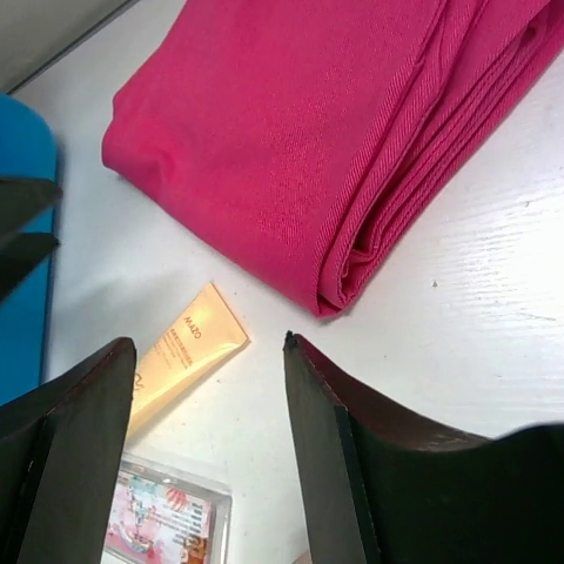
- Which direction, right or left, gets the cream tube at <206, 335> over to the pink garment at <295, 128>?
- Right.
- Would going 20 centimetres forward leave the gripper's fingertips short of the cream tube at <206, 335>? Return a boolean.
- False
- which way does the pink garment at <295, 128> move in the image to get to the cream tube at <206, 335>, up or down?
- Down.
